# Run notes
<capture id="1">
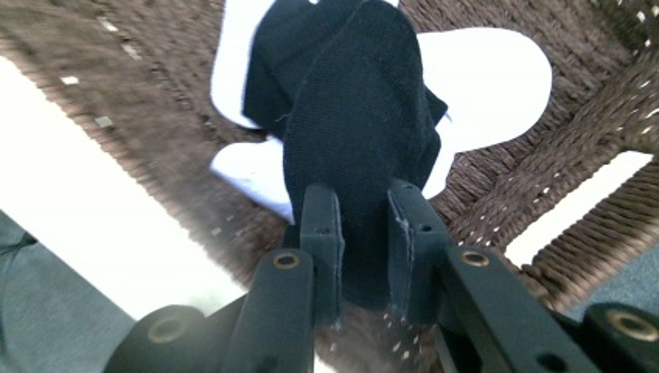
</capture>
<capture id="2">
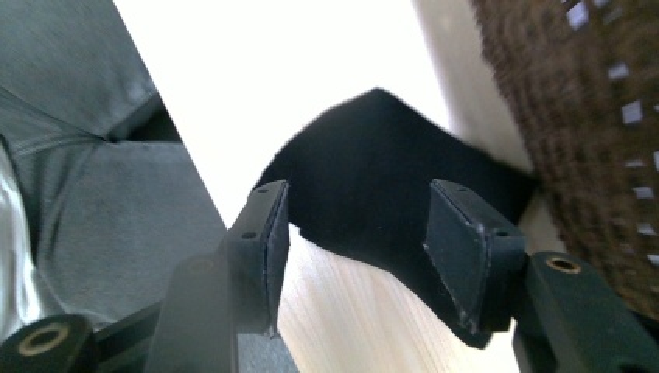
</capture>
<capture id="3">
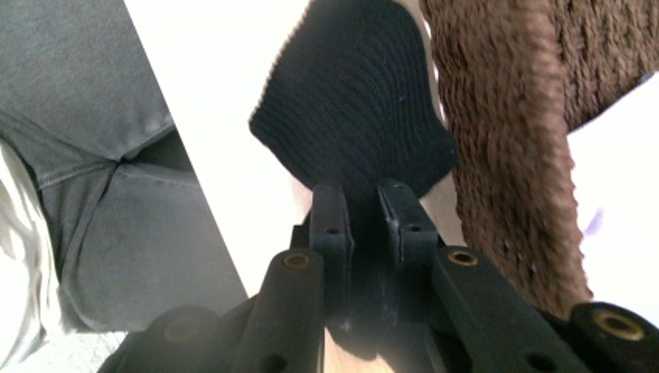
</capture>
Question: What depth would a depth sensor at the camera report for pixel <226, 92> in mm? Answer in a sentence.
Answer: It's about 221 mm away.

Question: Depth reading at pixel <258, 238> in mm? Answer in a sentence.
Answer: It's roughly 245 mm from the lens.

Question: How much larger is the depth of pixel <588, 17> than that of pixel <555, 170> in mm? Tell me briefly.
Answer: 96 mm behind.

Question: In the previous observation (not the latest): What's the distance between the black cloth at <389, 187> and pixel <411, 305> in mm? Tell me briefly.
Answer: Roughly 71 mm.

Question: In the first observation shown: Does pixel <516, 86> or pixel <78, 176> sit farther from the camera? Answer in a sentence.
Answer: Pixel <78, 176> lies farther out.

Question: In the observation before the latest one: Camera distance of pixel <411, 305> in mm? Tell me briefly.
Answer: About 194 mm.

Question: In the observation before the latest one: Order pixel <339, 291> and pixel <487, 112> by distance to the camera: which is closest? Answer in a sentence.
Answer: That's pixel <487, 112>.

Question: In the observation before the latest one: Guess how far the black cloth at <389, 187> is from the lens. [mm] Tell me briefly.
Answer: Estimated at 181 mm.

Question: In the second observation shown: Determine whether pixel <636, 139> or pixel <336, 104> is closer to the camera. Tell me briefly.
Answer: Looks like pixel <636, 139>.

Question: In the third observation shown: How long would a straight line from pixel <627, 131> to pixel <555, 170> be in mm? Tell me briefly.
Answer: About 140 mm, straight-line.

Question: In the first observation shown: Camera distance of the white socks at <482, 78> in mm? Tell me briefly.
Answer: Roughly 221 mm.

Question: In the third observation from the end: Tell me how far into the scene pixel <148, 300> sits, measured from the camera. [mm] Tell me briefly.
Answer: Approximately 285 mm.

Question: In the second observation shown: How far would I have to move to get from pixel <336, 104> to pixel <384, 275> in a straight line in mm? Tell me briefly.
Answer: Roughly 99 mm in a straight line.

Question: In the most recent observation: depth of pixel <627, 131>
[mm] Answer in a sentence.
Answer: Pixel <627, 131> sits about 194 mm away.

